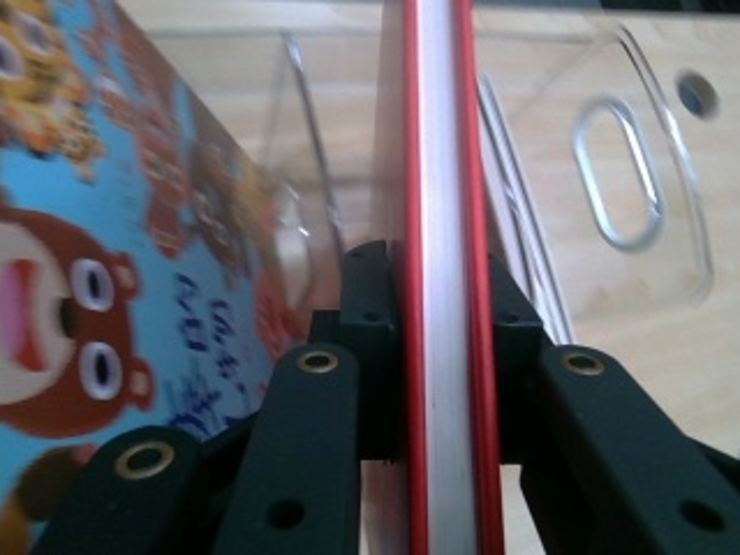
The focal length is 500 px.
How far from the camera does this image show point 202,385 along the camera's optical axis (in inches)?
5.88

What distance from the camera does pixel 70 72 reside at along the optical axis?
0.115 m

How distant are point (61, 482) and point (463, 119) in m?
0.094

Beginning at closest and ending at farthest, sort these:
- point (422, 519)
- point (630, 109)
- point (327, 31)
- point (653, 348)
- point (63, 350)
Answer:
point (422, 519), point (63, 350), point (630, 109), point (327, 31), point (653, 348)

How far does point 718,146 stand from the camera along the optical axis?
46.1cm

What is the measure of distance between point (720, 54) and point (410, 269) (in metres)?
0.583

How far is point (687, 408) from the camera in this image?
380 mm

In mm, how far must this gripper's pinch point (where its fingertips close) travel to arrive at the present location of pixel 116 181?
79

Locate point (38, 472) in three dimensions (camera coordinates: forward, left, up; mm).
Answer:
(81, 54, -32)

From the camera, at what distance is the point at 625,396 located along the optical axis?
6.7 cm

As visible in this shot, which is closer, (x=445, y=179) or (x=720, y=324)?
(x=445, y=179)

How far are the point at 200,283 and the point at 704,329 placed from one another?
15.96 inches

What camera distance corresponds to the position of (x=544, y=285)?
215mm

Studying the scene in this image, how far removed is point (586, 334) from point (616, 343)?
2.7 cm

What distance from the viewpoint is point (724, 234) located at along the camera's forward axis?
43.7 centimetres

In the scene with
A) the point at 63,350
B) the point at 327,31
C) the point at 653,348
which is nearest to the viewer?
the point at 63,350

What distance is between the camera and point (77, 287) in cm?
10.1

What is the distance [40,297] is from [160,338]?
1.69 inches

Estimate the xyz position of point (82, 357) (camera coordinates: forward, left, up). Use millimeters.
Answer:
(98, 57, -16)

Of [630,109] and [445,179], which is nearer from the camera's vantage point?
[445,179]

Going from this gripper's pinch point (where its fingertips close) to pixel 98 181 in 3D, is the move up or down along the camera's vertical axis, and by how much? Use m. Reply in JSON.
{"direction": "up", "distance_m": 0.025}

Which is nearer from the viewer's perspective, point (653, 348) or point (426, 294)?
point (426, 294)

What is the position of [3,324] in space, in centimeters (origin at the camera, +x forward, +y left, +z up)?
(8.1, 6.0, -0.8)

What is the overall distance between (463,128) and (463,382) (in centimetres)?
4.4

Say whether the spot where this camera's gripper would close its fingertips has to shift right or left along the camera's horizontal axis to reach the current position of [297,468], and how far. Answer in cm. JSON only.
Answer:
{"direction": "left", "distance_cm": 1.7}

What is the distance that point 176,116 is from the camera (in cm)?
17.7

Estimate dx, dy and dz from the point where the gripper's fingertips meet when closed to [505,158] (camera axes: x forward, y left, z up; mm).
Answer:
(113, -51, 55)
